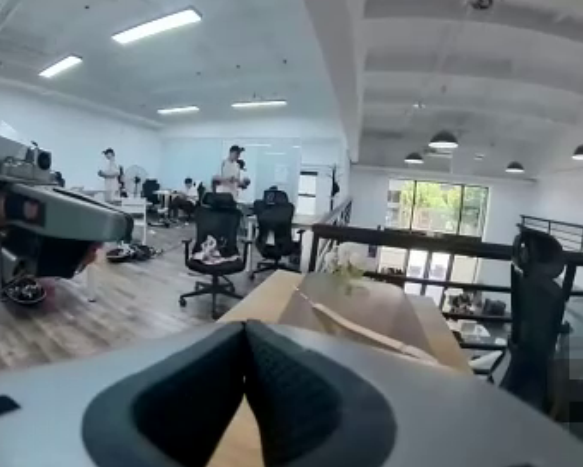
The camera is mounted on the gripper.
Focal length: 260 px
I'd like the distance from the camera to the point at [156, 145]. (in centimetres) 600.5 cm
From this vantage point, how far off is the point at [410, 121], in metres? 6.048 m
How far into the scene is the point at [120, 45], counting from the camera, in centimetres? 319.5 cm
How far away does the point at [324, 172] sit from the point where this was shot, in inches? 232.4 in
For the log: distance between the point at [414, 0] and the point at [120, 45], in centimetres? 473.4 cm
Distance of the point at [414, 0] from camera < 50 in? no
